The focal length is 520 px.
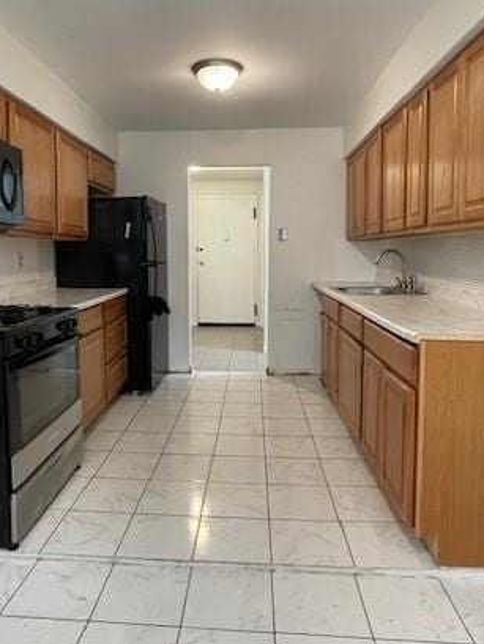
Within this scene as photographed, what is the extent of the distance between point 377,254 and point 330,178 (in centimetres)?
82

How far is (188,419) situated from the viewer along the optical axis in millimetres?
3636

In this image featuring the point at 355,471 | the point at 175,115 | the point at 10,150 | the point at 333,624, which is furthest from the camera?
the point at 175,115

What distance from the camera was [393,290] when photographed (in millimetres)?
3856

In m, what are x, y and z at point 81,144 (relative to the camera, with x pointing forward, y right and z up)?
(3.74, -1.21, 1.34)

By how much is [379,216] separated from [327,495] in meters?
1.91

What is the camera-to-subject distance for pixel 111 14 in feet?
7.56

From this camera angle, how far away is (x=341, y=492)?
260 centimetres

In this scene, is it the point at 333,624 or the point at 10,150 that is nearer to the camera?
the point at 333,624

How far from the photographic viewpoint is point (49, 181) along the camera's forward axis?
3.16 meters

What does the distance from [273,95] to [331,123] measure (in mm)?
1077

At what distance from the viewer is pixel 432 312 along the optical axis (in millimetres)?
2601

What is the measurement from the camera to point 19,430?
81.1 inches

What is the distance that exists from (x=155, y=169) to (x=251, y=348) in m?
2.45

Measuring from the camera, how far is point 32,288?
360 cm

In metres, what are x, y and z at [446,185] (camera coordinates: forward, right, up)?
(2.35, 0.92, 0.62)

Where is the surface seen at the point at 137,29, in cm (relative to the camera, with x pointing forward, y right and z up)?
(246, -52, 146)

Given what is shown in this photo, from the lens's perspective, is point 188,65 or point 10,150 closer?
point 10,150

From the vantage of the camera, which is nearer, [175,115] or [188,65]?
[188,65]

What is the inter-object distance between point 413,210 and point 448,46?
860 millimetres

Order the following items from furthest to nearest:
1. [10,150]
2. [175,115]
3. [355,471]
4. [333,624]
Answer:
[175,115] > [355,471] > [10,150] > [333,624]

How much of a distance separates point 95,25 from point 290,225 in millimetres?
2677

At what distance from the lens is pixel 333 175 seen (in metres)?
4.71
